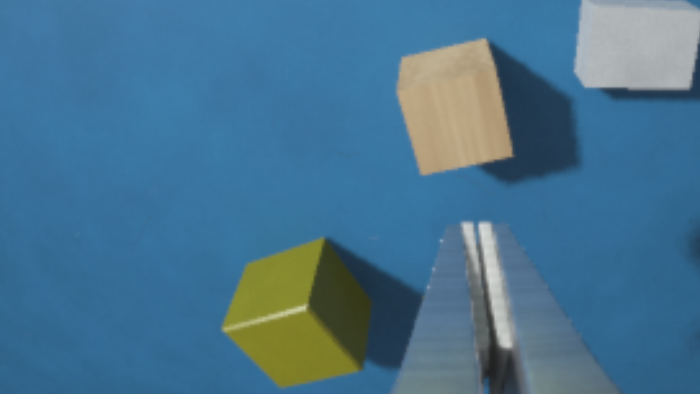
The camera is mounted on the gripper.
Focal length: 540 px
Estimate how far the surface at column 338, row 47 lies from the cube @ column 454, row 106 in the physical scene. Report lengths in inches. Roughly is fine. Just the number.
2
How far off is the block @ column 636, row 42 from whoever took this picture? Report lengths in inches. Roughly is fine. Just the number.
6
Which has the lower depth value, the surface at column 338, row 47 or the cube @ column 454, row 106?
cube @ column 454, row 106
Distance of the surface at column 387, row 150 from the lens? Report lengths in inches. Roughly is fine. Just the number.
8
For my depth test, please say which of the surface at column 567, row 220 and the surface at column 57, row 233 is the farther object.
surface at column 57, row 233
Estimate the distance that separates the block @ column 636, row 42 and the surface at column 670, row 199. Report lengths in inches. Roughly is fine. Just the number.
3
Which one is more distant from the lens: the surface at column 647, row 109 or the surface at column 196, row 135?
surface at column 196, row 135
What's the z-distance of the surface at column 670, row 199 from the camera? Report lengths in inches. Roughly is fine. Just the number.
7
